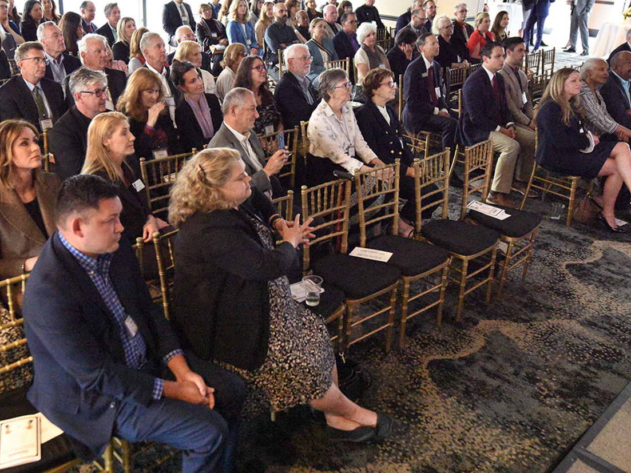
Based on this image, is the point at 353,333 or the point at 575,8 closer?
the point at 353,333

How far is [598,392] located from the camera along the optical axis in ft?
11.2

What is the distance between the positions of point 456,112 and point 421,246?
349 centimetres

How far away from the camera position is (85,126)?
3.77 metres

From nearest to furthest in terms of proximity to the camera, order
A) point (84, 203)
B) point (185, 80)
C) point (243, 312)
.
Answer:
point (84, 203) < point (243, 312) < point (185, 80)

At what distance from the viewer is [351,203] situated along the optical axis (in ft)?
14.1

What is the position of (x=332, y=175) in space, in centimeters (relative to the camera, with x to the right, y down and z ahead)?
(11, -44, 453)

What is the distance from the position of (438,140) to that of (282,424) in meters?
4.22

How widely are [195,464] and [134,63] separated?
4252 mm

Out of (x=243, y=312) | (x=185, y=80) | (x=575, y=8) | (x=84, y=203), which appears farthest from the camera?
(x=575, y=8)

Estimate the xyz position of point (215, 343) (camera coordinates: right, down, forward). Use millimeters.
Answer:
(-410, 436, 2521)

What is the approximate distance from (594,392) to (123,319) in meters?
2.50

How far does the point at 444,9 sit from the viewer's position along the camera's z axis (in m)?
12.7

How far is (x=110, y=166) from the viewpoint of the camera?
319 cm

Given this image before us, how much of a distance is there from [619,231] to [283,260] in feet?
13.1

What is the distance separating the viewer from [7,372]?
2288mm

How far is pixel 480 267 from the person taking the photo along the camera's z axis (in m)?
4.44

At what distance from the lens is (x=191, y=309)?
250 centimetres

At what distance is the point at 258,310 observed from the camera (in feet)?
8.22

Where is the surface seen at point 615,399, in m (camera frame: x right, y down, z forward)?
(1.22, 0.67, 2.69)

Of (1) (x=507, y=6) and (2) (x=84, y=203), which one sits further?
(1) (x=507, y=6)

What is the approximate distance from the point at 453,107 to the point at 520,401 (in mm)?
4437

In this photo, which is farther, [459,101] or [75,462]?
[459,101]
